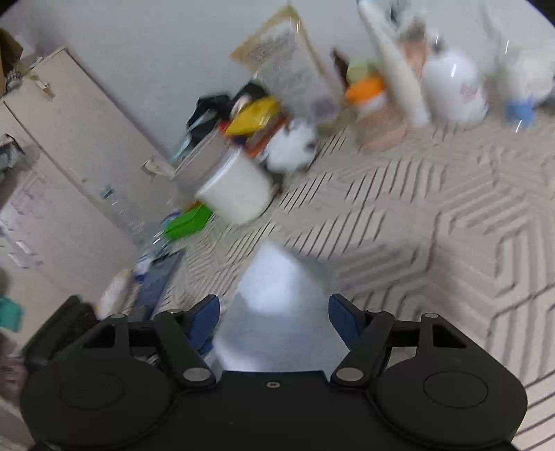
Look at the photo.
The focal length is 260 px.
| depth order the surface at (437,155) vs the surface at (261,198) - farther | surface at (261,198) |
| estimated 3D distance, the surface at (69,265) to the surface at (389,195) (inches) | 43.9 |
| the surface at (460,291) distance to camera (inches) | 5.4 |
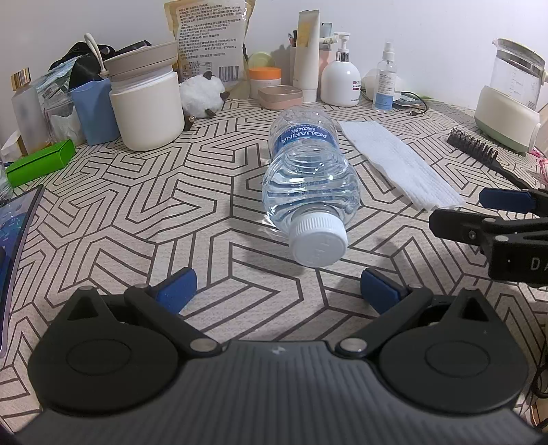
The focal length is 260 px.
| depth order the surface at (233,306) vs the surface at (375,106) - farther | surface at (375,106) |
| estimated 3D distance, the surface at (312,273) to the surface at (485,224) (inches) | 4.4 |
| the surface at (278,293) distance to camera (inches) | 5.9 |
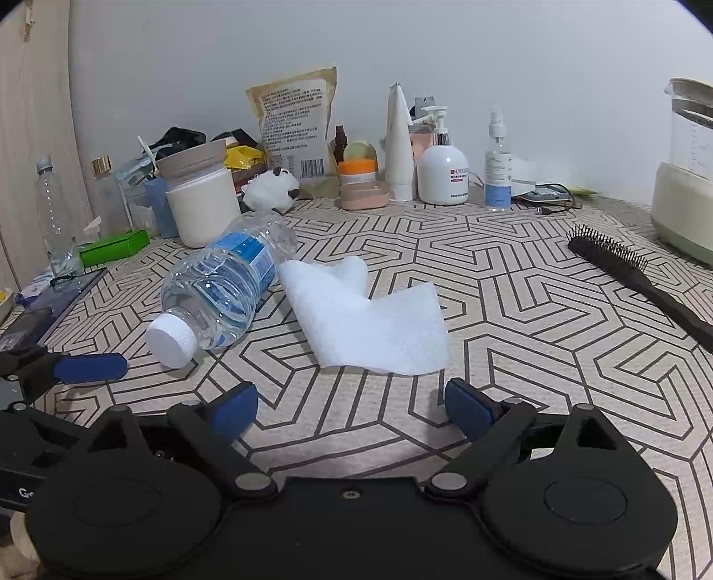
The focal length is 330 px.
| depth order the surface at (265,463) vs the surface at (358,183) - farther | surface at (358,183) |
| estimated 3D distance, the surface at (265,463) to the surface at (89,211) (inches) | 47.3 |
| the surface at (619,211) distance to camera (inches) | 15.7 |
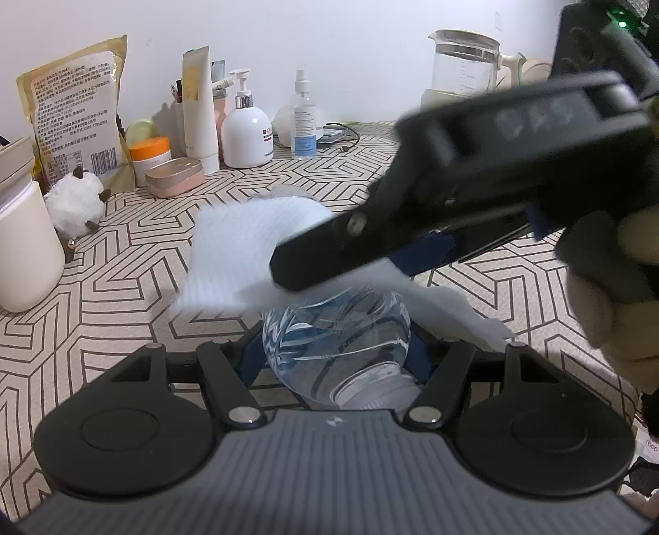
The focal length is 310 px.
| depth order the surface at (585,370) vs the surface at (242,65) - farther | surface at (242,65) |
| estimated 3D distance, the surface at (242,65) to the surface at (309,355) (inches) | 22.3 |
| the surface at (149,279) distance to camera (inches) | 8.4 |
